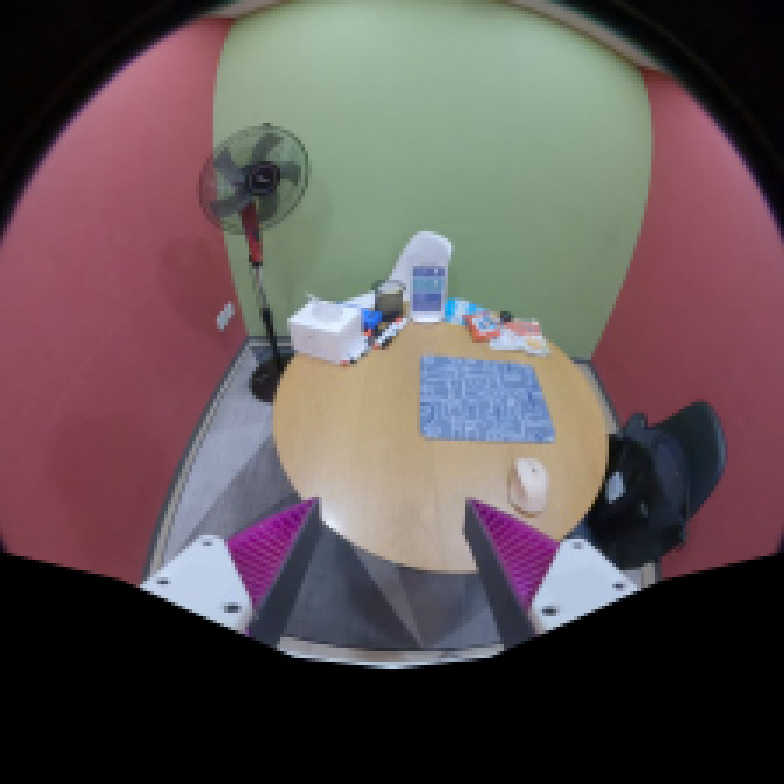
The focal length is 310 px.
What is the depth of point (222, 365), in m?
1.634
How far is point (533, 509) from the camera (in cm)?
46.3
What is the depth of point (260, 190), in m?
0.826
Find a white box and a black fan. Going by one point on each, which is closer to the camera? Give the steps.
White box: at (323, 330), depth ≈ 67.6 cm
Black fan: at (253, 176), depth ≈ 76.6 cm
Compare the depths: 67.6 < 76.6
Closer: white box
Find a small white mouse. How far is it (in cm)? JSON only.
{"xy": [530, 484], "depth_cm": 47.1}
